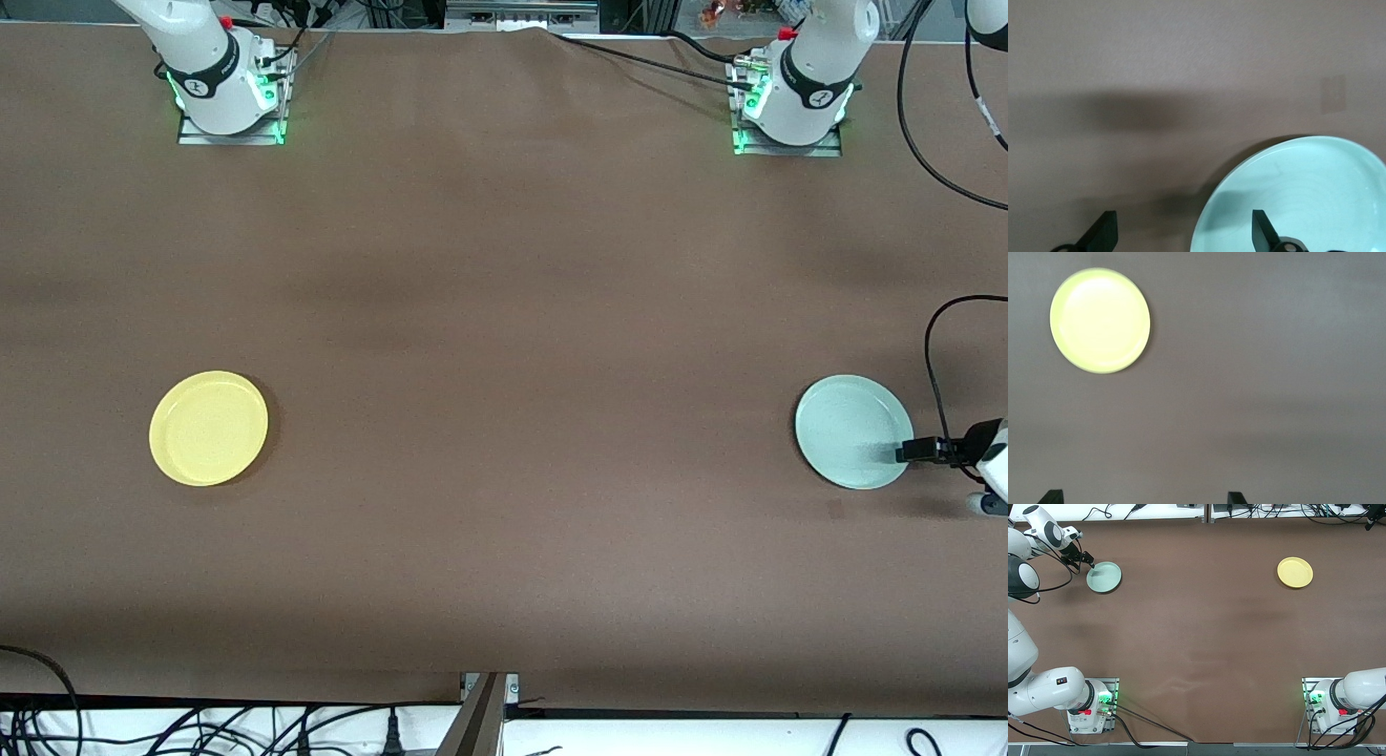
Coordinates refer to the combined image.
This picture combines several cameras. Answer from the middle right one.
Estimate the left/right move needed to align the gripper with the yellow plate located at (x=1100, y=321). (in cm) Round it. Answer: Left by 11 centimetres.
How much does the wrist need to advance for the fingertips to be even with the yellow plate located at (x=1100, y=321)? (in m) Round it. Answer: About 0.38 metres.
